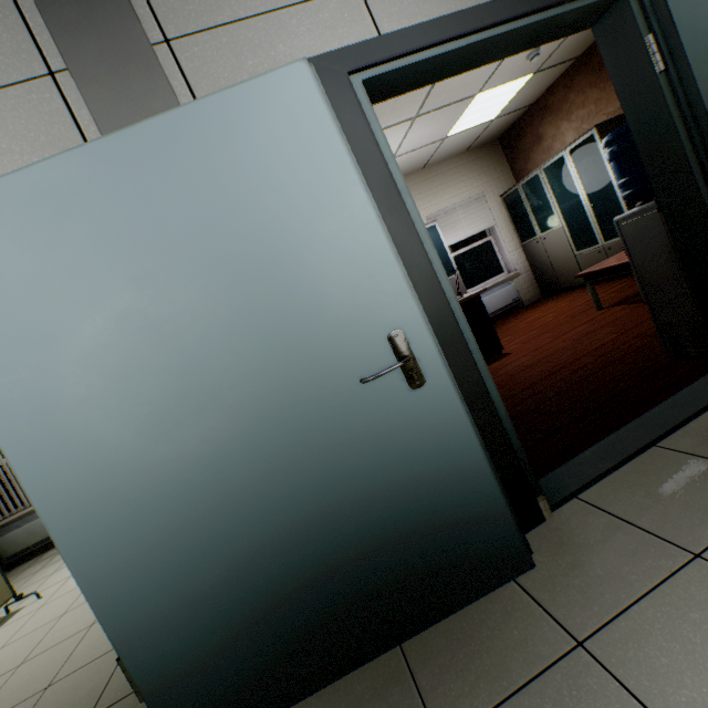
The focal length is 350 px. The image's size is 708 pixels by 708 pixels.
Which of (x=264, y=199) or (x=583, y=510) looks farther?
(x=583, y=510)

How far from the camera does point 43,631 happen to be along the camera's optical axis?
2.85 metres

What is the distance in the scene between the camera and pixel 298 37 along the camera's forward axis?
1419 mm

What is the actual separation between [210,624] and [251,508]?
0.42m

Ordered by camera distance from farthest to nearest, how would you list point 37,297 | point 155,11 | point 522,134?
point 522,134
point 155,11
point 37,297

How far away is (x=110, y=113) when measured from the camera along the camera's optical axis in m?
1.27

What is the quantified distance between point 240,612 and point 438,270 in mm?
1501

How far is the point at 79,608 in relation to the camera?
295cm

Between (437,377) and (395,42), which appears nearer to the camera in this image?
(437,377)

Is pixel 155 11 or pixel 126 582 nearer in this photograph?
pixel 126 582

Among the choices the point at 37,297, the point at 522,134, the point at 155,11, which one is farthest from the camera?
the point at 522,134

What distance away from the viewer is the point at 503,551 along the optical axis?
52.7 inches

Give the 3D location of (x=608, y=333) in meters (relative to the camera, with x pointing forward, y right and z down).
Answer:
(3.52, 2.53, -0.20)

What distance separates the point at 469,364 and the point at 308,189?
95 centimetres

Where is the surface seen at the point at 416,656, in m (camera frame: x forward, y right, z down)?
(1.27, 0.22, 1.08)

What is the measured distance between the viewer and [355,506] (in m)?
1.27

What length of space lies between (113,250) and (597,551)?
2.03 metres

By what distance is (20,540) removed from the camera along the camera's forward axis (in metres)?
5.39

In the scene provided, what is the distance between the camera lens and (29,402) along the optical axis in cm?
113

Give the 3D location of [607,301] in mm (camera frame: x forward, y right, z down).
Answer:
(4688, 3362, -696)

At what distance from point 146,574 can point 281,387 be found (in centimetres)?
77

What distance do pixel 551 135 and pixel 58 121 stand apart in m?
7.21

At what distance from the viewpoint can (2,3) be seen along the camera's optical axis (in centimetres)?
122
